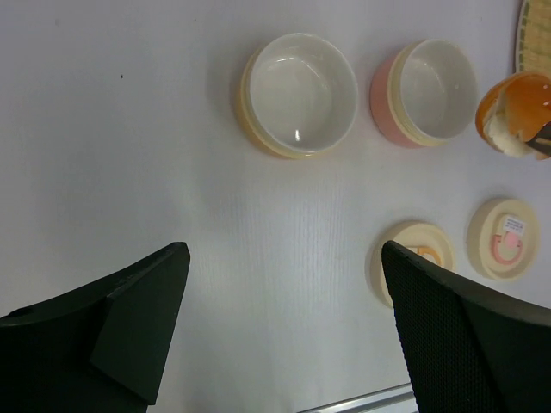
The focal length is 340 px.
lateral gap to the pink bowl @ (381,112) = 10.9cm to the right.
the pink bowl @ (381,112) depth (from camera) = 37.0cm.
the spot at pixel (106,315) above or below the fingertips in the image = Below.
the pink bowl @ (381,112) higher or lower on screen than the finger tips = Higher.
